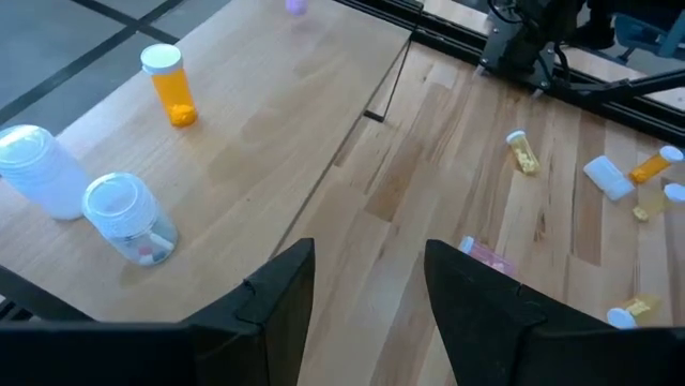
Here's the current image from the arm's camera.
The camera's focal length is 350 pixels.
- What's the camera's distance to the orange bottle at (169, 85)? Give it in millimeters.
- 253 mm or so.
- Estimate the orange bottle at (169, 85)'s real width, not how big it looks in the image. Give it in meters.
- Around 0.024 m across.
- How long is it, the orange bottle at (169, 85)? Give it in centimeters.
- I make the orange bottle at (169, 85) about 6.4 cm.
